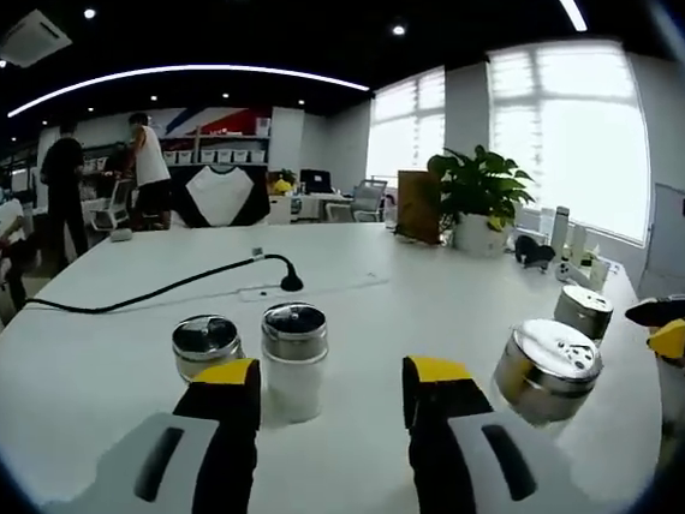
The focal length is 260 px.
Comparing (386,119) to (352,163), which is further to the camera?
(352,163)

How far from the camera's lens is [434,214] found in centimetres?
80.3

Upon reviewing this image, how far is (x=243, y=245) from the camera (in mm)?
646

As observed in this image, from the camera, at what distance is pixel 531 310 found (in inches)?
14.27

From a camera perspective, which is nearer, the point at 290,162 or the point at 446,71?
the point at 446,71

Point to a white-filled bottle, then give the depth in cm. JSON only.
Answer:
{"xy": [293, 360], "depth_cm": 14.6}

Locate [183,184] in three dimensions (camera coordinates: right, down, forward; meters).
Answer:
(-0.690, -0.313, 0.907)

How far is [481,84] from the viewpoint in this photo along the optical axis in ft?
6.257

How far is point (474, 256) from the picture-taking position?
72.1 centimetres

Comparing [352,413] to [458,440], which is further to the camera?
[352,413]

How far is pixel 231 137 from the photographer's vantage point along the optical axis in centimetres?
397.6

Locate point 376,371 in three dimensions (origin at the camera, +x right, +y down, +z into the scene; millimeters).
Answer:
(34, 114, 231)

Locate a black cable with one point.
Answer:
(158, 288)

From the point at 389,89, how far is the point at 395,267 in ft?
12.682

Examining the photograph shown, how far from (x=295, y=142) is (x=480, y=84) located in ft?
11.844

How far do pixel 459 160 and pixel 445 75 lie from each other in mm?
2517

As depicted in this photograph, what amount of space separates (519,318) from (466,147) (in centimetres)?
253.6

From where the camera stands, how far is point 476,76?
192.1 centimetres

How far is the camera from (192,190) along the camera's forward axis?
3.059 feet
